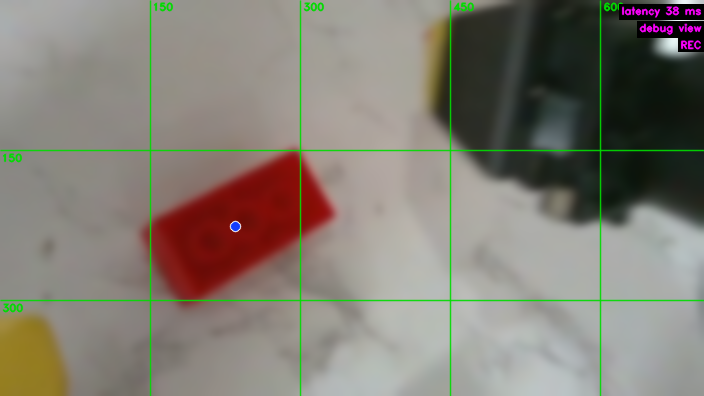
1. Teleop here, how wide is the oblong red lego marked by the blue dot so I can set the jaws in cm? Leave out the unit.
3.2
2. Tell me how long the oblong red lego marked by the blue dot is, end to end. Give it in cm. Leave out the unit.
6.7
